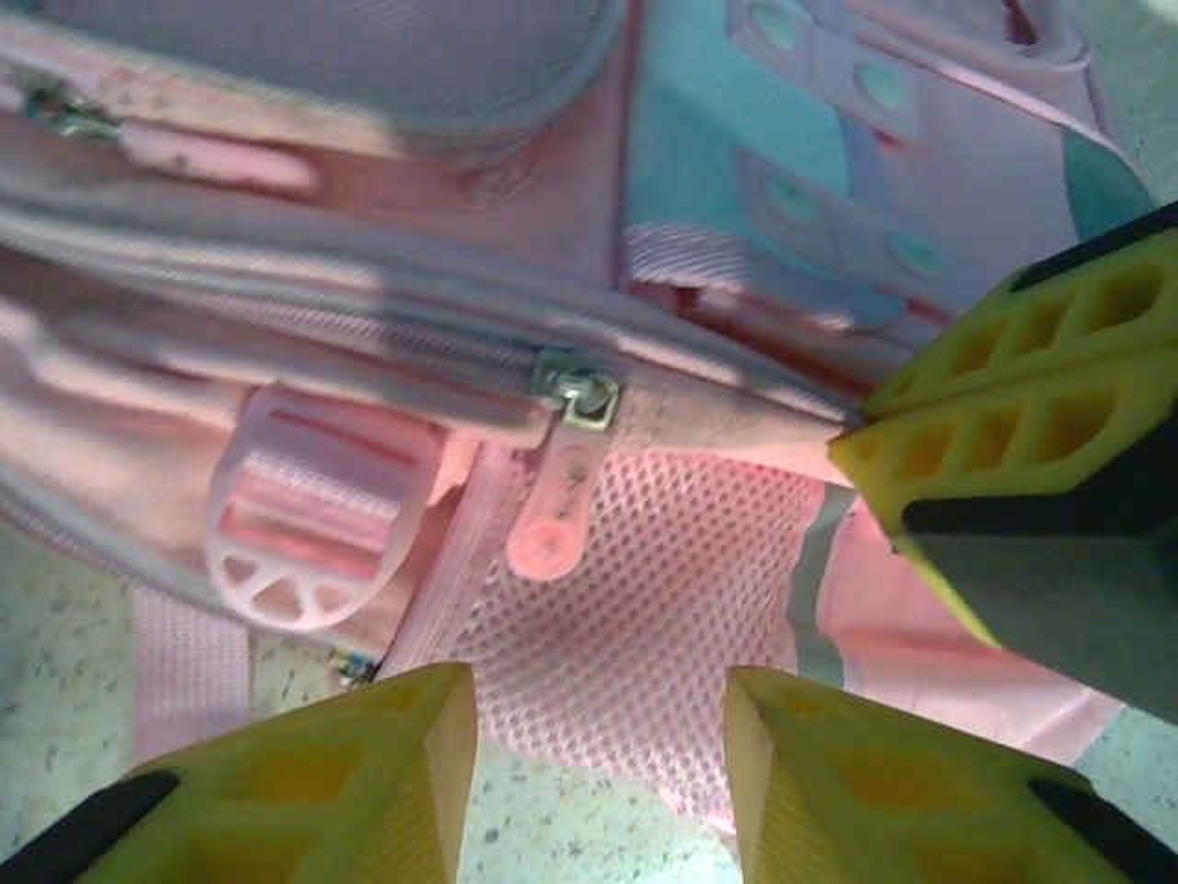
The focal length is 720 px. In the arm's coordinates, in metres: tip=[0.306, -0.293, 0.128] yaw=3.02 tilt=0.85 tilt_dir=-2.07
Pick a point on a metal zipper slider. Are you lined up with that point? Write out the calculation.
Metal zipper slider: at (549, 533)
Spot straight below the gripper: (512, 693)
Gap right in the image: about 0.000 m
Gap up in the image: about 0.026 m
Image right, in the arm's axes = (cos(yaw), sin(yaw)) = (cos(3.02), sin(3.02)) = (-0.993, 0.121)
Image up, in the arm's axes = (-sin(yaw), cos(yaw)) = (-0.121, -0.993)
Move = gap right * image right + gap up * image up = 0.000 * (-0.993, 0.121) + 0.026 * (-0.121, -0.993) = (-0.003, -0.026) m
New position = tip + move = (0.306, -0.293) + (-0.003, -0.026) = (0.303, -0.319) m
Distance to move = sqrt((-0.003)^2 + (-0.026)^2) = 0.026 m
Lined up (within 0.02 m)? 0.026 >= 0.02, so no
